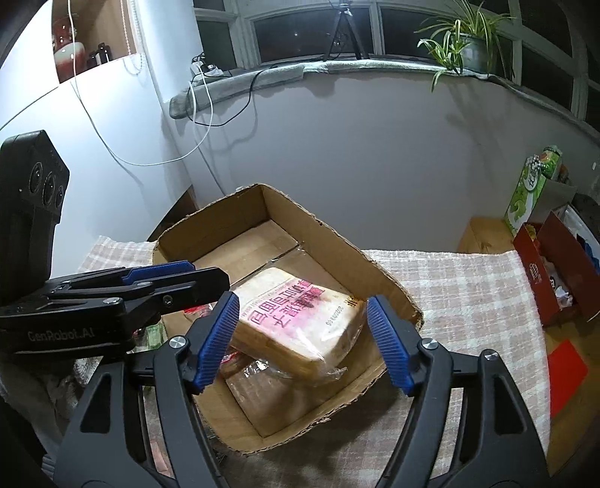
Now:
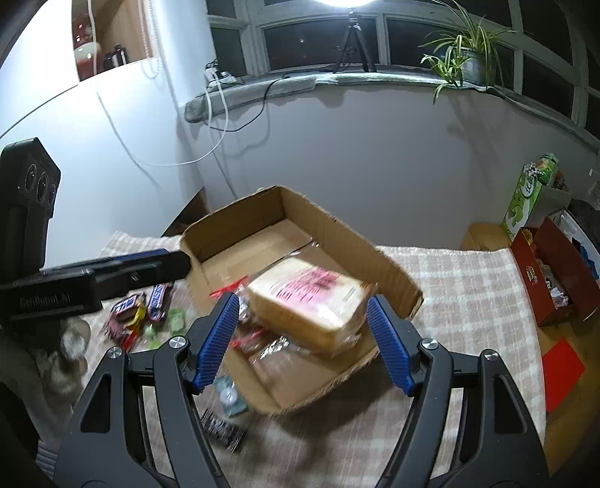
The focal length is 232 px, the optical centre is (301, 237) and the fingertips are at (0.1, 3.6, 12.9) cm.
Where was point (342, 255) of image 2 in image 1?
[331, 262]
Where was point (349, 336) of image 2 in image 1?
[332, 370]
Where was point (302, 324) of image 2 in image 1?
[278, 351]
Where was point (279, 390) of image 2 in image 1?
[260, 417]
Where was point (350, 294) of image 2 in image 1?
[336, 315]
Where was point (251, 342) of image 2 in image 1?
[229, 362]
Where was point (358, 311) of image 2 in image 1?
[344, 336]
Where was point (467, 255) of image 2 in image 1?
[472, 259]
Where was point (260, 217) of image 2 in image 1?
[241, 219]
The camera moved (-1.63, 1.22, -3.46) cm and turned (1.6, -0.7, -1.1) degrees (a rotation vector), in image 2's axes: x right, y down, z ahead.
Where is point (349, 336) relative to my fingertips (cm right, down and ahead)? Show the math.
Same point in image 1: (332, 370)
Lens distortion: too large to triangulate
Depth by eye ≈ 17.4 cm
Right of the camera ≈ 3.9 cm
Down from the camera ≈ 8.1 cm
Offset = (right, down, depth) - fingertips = (3.9, 8.1, 17.4) - (0.1, 3.6, 12.9) = (3.8, 4.5, 4.5) cm
Between the fingers? no
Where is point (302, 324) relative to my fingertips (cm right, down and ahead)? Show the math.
Same point in image 1: (278, 351)
Lens distortion: too large to triangulate
Depth by eye ≈ 18.0 cm
Right of the camera ≈ 0.0 cm
Down from the camera ≈ 7.2 cm
Offset = (right, down, depth) - fingertips = (0.0, 7.2, 18.0) - (0.1, 3.6, 12.9) = (-0.1, 3.6, 5.1) cm
Between the fingers? no
